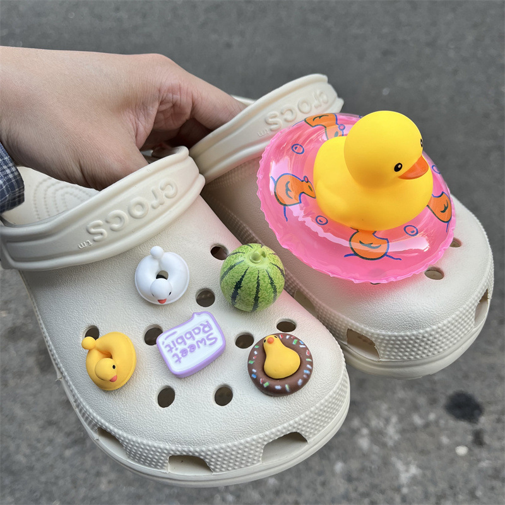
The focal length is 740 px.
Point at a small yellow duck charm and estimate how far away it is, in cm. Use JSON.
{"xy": [374, 173], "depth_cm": 31.4}
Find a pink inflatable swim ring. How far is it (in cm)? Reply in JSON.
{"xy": [333, 235], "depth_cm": 34.3}
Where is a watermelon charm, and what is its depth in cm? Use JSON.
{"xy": [252, 277], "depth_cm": 32.6}
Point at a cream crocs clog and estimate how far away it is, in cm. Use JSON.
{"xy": [341, 304], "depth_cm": 35.6}
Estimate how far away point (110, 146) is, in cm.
34.6
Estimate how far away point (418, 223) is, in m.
0.349
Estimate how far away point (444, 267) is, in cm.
35.2
